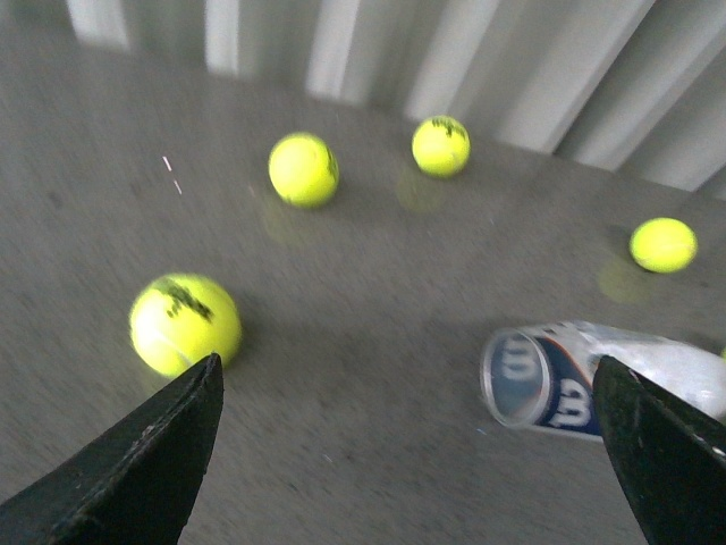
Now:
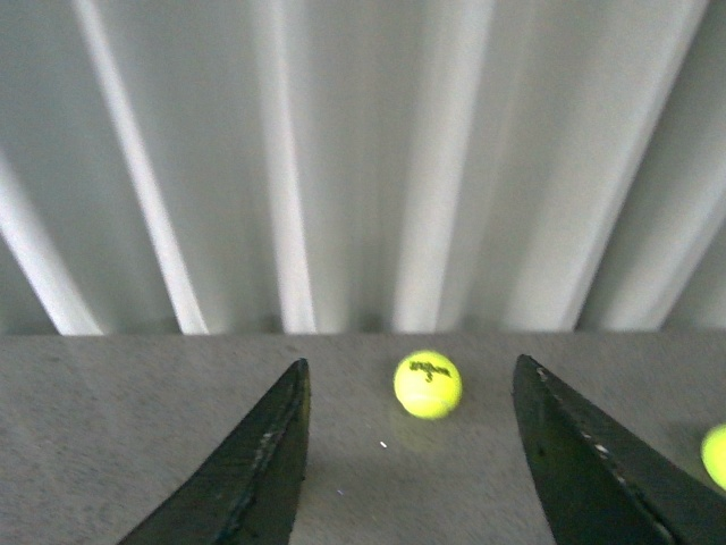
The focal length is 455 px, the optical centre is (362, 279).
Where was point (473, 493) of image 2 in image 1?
[466, 230]
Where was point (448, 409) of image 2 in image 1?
[454, 169]
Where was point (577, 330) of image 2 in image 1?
[555, 155]
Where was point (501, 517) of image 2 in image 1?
[486, 248]
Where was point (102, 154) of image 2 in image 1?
out of view
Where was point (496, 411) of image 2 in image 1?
[486, 188]
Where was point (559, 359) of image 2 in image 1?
[537, 169]
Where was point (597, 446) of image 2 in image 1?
on the gripper
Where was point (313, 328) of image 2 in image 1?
[337, 92]
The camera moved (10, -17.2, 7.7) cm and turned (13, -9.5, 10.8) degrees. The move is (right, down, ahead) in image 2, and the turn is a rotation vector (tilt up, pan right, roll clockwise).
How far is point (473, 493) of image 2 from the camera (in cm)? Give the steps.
Match in image 1: (466, 230)
Lens distortion: small
With the camera's turn undone = (466, 230) rotated by (-13, 9.5, -10.8) degrees = (547, 306)
Parallax in y = 306 − 493 = -187 px
Pixels from centre = 306 − 279 = 27 px
Depth = (focal length × move down − pixels from centre × move ahead) / parallax = (455 × (-17.2) − 27 × 7.7) / (-187) = (-7826 − 207.9) / (-187) = -8033.9 / (-187) = 43.0 cm
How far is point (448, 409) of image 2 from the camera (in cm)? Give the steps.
Match in image 1: (454, 169)
Lens distortion: small
With the camera's turn undone = (454, 169) rotated by (-13, 9.5, -10.8) degrees = (518, 249)
Parallax in y = 249 − 409 = -160 px
Pixels from centre = 249 − 279 = -30 px
Depth = (focal length × move down − pixels from centre × move ahead) / parallax = (455 × (-17.2) − (-30) × 7.7) / (-160) = (-7826 − (-231)) / (-160) = -7595 / (-160) = 47.5 cm
